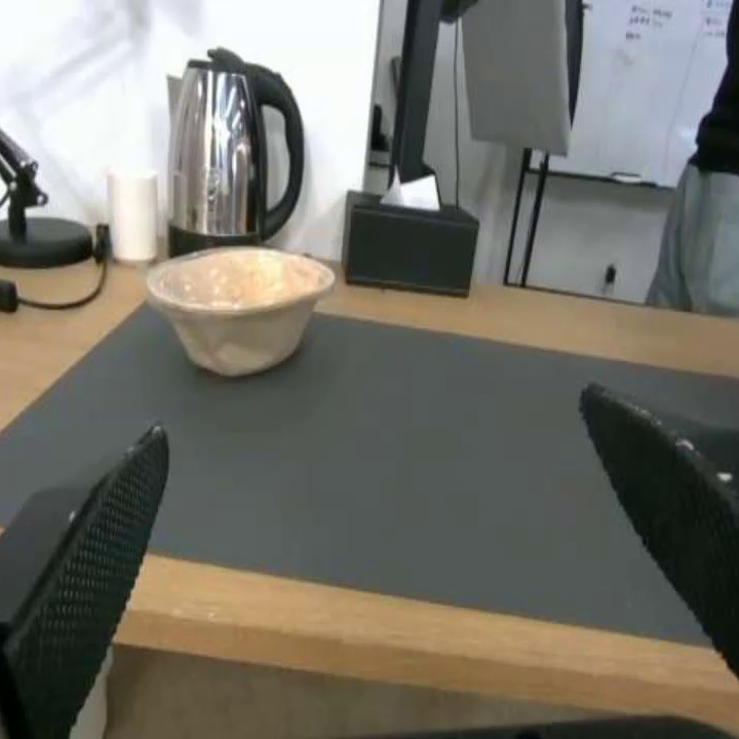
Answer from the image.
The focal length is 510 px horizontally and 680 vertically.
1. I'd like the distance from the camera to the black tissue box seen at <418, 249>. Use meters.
About 0.772 meters
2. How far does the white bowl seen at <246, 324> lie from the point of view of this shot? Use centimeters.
About 44.6 centimeters
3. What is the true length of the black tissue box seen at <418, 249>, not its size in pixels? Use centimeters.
About 20.3 centimeters
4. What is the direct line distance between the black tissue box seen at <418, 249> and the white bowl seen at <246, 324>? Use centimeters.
About 40.3 centimeters
